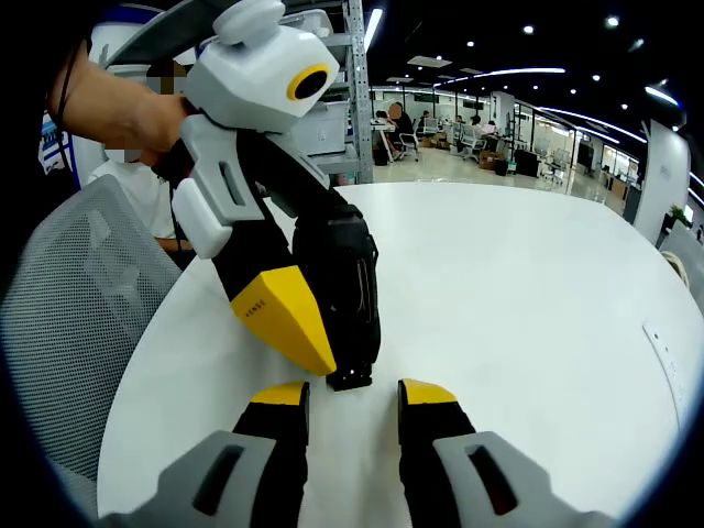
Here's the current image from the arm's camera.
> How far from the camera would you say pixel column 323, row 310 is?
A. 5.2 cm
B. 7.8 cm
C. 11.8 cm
C
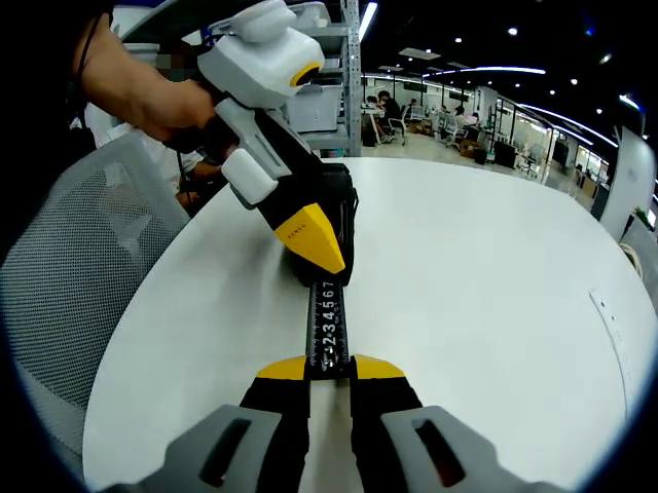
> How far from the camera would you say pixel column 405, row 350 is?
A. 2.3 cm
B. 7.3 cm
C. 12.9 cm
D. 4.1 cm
C
